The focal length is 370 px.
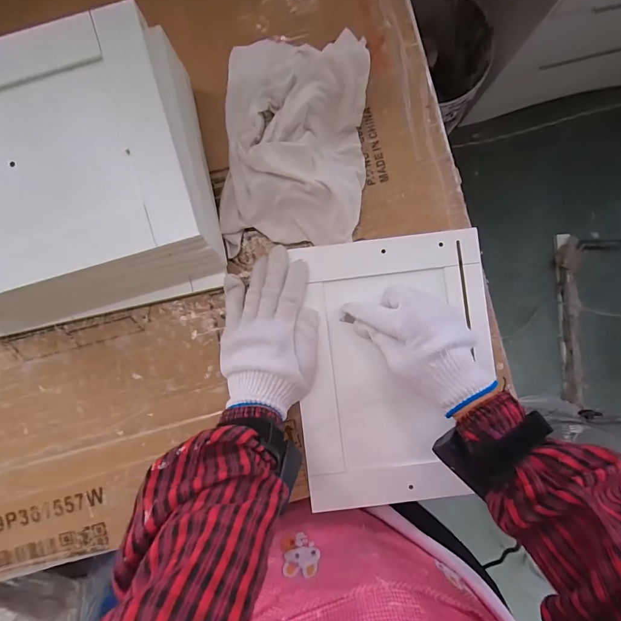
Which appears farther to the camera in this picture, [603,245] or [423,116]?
[603,245]

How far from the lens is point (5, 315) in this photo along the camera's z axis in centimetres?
40.8

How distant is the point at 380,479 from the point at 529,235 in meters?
1.100

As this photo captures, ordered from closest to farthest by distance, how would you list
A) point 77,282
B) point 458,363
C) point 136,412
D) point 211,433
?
point 211,433 → point 458,363 → point 77,282 → point 136,412

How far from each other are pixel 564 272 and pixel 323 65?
1.126 metres

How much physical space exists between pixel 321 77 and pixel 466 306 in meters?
0.281

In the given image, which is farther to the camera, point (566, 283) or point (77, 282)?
point (566, 283)

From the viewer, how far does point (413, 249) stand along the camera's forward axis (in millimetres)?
412

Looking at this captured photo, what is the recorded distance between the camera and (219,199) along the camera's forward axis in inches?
16.40

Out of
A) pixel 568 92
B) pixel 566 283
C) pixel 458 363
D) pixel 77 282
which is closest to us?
pixel 458 363

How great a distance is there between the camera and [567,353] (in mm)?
1186

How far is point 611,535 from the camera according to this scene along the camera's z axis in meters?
0.235

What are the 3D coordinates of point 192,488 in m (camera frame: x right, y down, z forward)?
(-0.084, 0.127, 0.265)

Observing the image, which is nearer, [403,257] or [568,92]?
[403,257]

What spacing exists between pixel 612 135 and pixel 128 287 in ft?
4.794

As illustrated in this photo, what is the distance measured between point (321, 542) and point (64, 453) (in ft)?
0.993

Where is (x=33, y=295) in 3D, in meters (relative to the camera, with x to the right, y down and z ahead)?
(-0.293, -0.016, 0.396)

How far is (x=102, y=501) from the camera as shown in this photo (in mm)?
417

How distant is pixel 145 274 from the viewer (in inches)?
15.36

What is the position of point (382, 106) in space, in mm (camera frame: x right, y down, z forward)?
(81, -229, 417)

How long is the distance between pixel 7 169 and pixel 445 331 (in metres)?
0.510

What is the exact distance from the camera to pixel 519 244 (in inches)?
47.95

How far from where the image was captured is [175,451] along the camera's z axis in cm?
29.1
